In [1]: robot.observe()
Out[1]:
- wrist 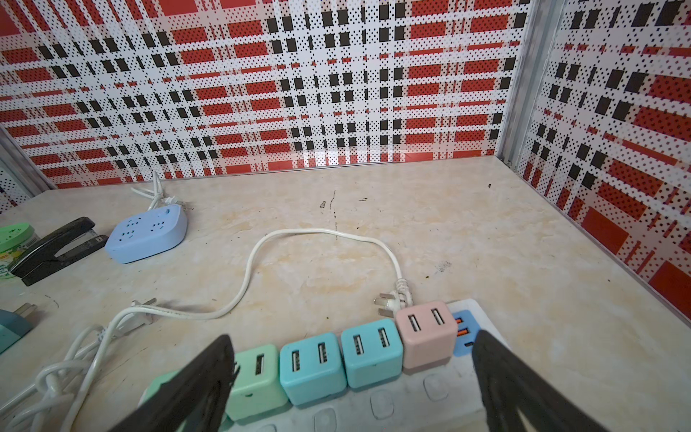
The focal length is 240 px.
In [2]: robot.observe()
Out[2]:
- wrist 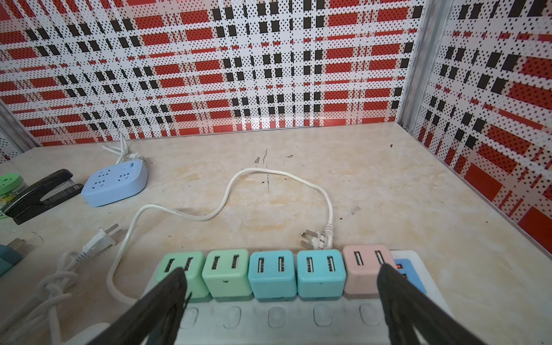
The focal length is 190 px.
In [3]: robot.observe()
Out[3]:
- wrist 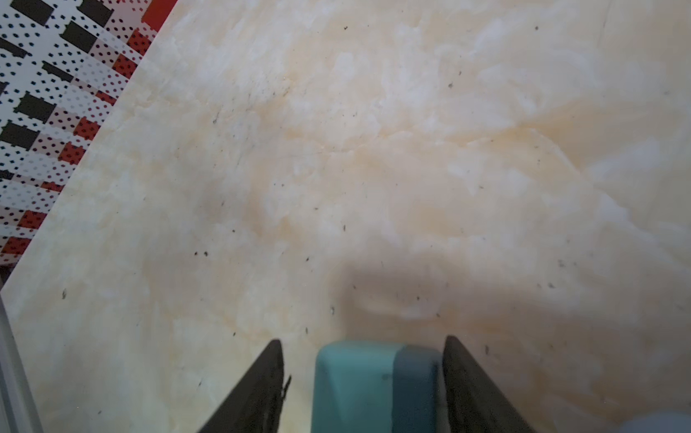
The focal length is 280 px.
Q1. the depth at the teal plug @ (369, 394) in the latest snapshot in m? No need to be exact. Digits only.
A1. 0.10

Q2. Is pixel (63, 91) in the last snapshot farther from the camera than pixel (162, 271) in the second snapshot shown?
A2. Yes.

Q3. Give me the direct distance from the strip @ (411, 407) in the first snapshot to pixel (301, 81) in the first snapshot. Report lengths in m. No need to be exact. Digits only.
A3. 0.56

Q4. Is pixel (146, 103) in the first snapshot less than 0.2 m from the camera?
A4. No.

